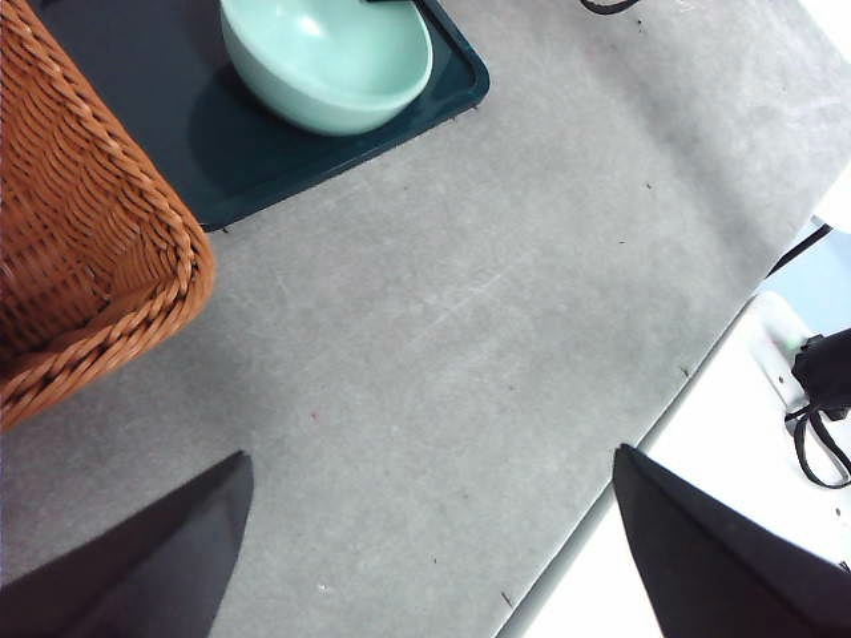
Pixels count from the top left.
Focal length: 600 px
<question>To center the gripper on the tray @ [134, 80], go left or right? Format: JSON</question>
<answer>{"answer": "left"}</answer>
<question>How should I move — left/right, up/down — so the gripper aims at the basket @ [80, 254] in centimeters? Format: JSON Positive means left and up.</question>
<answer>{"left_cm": 16.4, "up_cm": 0.1}</answer>
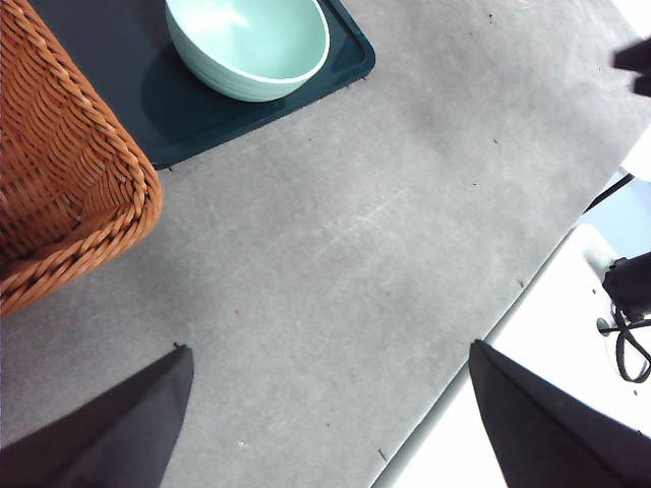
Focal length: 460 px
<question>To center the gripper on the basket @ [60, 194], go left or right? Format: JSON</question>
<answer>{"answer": "left"}</answer>
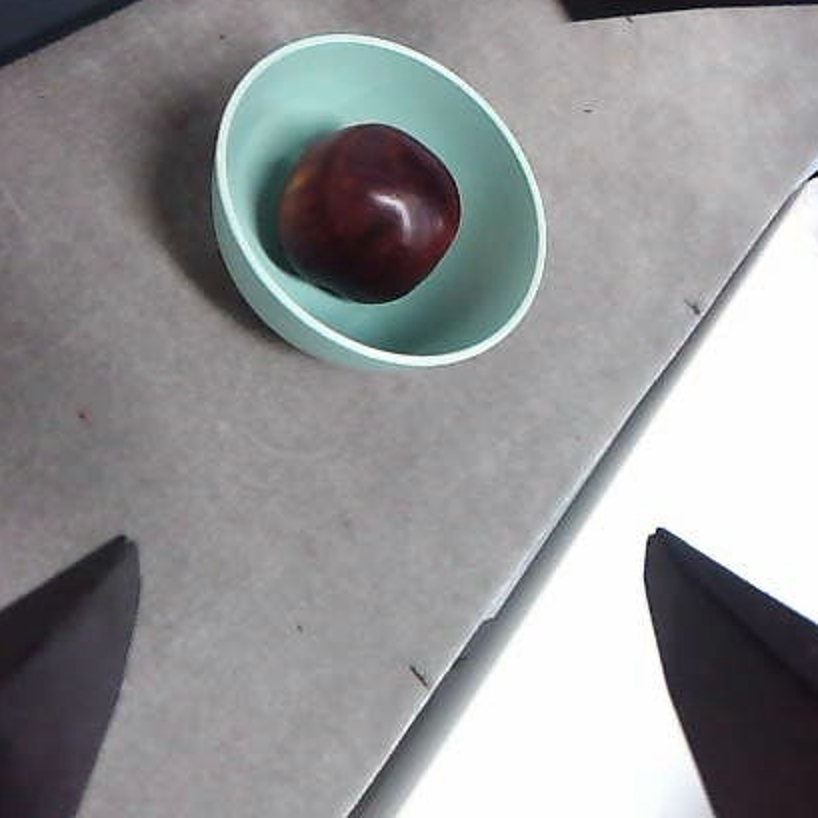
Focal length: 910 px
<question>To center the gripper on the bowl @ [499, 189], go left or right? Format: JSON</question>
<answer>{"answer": "right"}</answer>
